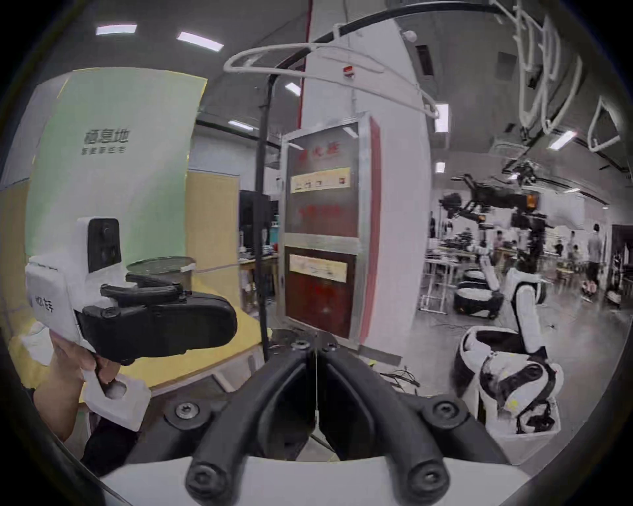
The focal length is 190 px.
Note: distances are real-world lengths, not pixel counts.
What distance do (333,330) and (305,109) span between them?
1.848 m

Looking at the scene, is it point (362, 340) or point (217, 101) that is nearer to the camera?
point (362, 340)

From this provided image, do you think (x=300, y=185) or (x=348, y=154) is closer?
(x=348, y=154)

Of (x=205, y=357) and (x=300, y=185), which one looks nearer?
(x=205, y=357)

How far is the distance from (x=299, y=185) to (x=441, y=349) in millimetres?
1748

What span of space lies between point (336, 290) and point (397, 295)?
39.4 cm

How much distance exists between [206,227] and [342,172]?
2.988 ft

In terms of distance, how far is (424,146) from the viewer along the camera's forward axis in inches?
35.16

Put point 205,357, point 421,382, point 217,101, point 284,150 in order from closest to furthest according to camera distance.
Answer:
1. point 205,357
2. point 421,382
3. point 284,150
4. point 217,101

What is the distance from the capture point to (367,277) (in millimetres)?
1035

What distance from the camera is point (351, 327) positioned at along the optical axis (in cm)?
109.9

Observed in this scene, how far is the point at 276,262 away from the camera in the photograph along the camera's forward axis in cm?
171.5

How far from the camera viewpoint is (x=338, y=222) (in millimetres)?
1082

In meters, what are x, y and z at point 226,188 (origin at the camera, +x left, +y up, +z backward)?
(0.624, 0.449, -1.151)

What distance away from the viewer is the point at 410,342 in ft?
4.530

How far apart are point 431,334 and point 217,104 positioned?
6391 mm

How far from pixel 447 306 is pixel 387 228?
65.97 inches

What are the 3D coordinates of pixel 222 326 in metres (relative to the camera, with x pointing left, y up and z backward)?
(0.065, -0.051, -0.113)

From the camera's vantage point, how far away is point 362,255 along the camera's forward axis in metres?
1.016

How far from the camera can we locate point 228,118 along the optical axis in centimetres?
409.4

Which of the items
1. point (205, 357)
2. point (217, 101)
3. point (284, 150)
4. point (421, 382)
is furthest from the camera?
point (217, 101)

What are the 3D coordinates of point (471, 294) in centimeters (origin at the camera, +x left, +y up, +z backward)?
(-194.1, -50.9, -178.9)

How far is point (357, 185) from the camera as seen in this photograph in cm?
98.4
